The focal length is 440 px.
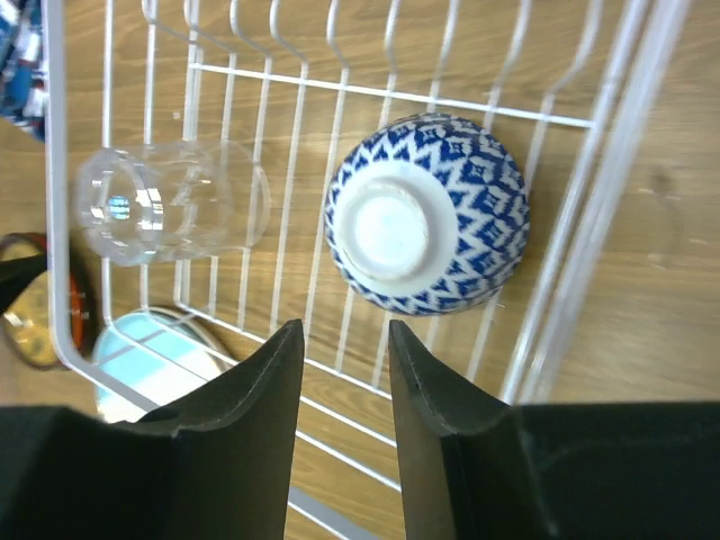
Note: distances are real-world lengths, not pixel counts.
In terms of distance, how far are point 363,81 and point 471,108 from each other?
0.076 meters

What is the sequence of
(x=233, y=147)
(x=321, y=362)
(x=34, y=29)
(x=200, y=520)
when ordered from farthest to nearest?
1. (x=34, y=29)
2. (x=321, y=362)
3. (x=233, y=147)
4. (x=200, y=520)

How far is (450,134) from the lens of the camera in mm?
191

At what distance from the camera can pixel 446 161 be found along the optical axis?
0.604 feet

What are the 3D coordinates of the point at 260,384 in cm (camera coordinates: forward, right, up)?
(9.2, -2.1, -2.3)

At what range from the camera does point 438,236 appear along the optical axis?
0.610 feet

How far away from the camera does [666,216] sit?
22.5 cm

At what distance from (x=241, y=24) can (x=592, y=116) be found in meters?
0.252

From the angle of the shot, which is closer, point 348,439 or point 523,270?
point 523,270

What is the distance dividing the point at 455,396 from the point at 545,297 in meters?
0.199

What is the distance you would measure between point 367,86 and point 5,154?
1.552ft

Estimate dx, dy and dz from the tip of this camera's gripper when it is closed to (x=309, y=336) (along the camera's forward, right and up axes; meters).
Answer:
(0.200, -0.036, -0.031)

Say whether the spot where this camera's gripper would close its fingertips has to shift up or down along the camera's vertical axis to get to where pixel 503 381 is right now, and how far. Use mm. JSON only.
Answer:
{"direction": "down", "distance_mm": 50}

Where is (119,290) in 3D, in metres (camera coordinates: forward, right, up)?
(0.452, -0.251, -0.019)

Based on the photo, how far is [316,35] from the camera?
0.298m

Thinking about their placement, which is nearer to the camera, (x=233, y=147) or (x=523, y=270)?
(x=523, y=270)

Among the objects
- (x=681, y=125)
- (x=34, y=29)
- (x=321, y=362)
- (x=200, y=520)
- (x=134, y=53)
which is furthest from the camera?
(x=34, y=29)

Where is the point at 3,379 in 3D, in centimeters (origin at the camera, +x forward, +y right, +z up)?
(61.0, -50.2, -15.0)

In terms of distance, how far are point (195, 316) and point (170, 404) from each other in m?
0.339

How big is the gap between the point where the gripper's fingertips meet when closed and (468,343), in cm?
16.0

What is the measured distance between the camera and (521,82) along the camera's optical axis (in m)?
0.246

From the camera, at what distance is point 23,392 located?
598 millimetres

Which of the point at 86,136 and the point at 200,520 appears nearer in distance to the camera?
the point at 200,520

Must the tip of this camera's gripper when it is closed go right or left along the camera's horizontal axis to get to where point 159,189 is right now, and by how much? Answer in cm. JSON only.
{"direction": "left", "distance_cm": 10.5}

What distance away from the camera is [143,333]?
41.8cm

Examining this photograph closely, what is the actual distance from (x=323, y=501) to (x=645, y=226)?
1.053 ft

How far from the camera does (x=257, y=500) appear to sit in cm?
8.5
